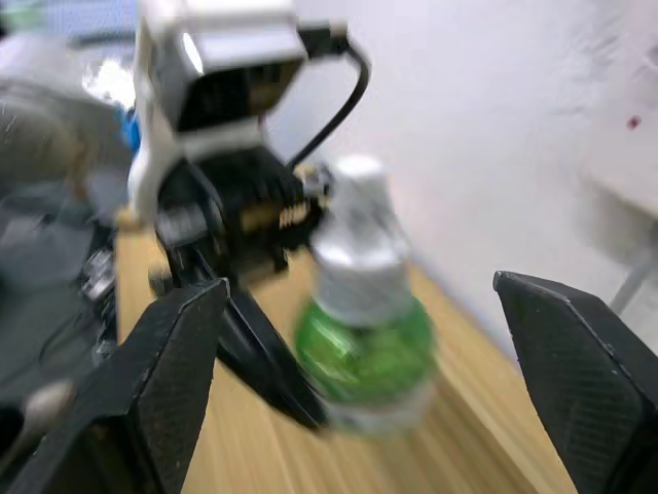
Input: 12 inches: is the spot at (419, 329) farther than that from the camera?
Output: no
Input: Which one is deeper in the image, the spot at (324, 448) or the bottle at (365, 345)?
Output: the spot at (324, 448)
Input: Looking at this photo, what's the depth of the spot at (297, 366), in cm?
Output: approx. 12.4 centimeters
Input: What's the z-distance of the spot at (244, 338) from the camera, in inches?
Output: approx. 4.9 inches
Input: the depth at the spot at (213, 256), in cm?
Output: approx. 15.7 centimeters
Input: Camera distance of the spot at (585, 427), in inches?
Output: approx. 2.7 inches
